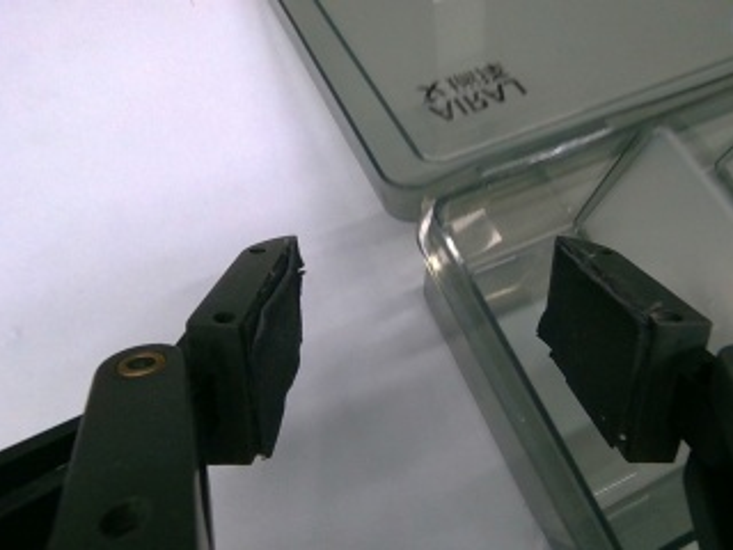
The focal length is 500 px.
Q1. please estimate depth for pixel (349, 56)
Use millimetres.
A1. 145mm

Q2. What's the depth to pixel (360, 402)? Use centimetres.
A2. 11.7cm

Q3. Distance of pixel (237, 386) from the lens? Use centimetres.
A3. 7.6cm

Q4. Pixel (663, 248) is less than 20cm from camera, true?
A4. Yes

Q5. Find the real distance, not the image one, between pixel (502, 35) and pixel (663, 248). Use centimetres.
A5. 8.4cm

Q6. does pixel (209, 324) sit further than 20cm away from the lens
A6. No

